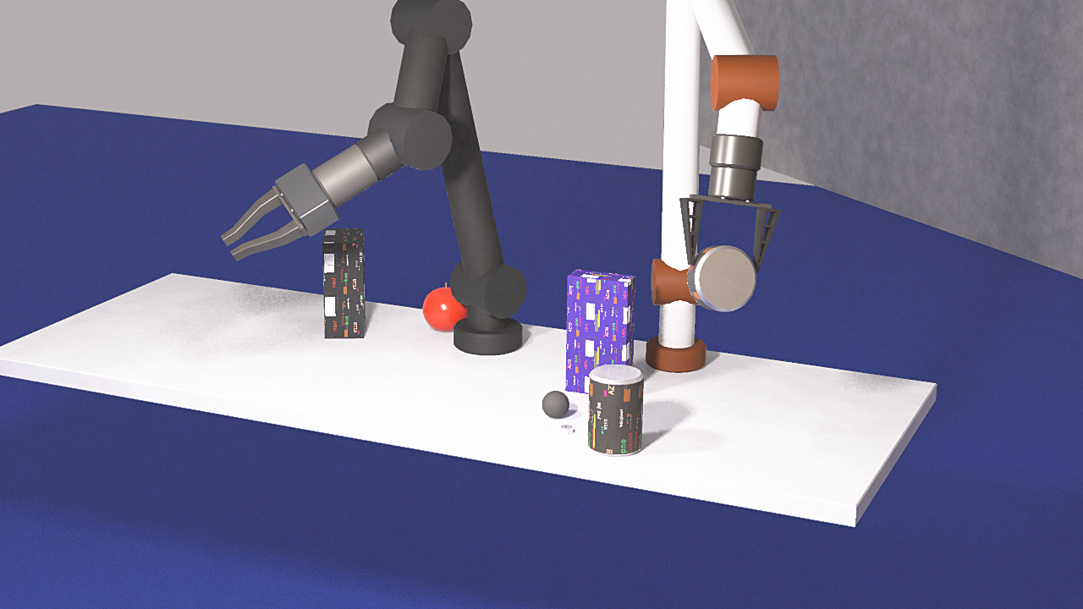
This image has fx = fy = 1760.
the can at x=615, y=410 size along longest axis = 0.4 feet
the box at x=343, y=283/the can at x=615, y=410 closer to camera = the can
